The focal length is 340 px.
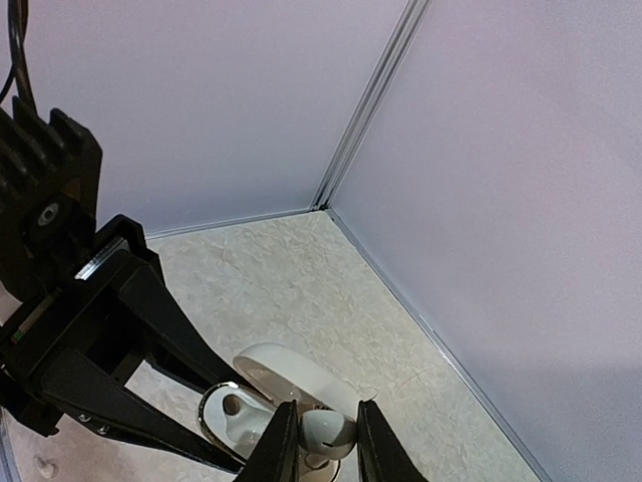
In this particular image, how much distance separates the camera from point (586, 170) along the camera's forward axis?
40.1 cm

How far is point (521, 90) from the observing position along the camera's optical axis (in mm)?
455

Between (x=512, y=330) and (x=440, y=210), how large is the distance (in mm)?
261

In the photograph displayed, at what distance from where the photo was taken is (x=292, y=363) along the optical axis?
104 mm

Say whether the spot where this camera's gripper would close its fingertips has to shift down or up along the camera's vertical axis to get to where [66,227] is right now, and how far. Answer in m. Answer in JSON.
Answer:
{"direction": "up", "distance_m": 0.056}

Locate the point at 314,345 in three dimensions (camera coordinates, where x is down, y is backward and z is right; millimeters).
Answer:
(170, -532, -13)

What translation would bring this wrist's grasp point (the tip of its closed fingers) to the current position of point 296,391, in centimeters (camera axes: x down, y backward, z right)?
(-0.5, -0.7, -0.9)

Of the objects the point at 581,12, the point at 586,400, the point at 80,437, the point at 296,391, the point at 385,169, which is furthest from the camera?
the point at 385,169

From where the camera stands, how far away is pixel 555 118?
0.424m

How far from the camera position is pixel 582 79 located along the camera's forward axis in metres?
0.373

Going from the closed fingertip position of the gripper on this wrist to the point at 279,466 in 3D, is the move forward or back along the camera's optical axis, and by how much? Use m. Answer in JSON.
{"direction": "back", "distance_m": 0.032}

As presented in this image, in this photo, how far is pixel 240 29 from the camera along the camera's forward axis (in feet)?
1.413

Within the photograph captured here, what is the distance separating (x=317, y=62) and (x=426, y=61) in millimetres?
211

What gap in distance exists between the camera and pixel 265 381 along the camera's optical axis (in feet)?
0.337

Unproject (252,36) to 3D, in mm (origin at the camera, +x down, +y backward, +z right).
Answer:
(-309, -451, -107)

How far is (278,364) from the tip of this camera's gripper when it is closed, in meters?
0.022

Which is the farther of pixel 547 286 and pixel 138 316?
pixel 547 286

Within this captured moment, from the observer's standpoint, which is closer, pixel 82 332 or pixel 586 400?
pixel 82 332

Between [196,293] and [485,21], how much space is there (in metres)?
0.674

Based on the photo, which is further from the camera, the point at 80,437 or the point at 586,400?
the point at 586,400

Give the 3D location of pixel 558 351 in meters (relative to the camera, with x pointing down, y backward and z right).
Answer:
(0.192, -0.467, 0.403)

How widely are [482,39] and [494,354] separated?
57.4cm

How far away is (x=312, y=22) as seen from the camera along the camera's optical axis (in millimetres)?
486

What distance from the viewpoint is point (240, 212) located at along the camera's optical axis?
72.7 cm

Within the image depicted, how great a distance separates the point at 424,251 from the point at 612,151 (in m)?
0.400

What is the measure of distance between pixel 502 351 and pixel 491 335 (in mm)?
39

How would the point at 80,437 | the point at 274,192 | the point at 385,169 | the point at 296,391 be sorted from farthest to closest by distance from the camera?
the point at 274,192 → the point at 385,169 → the point at 80,437 → the point at 296,391
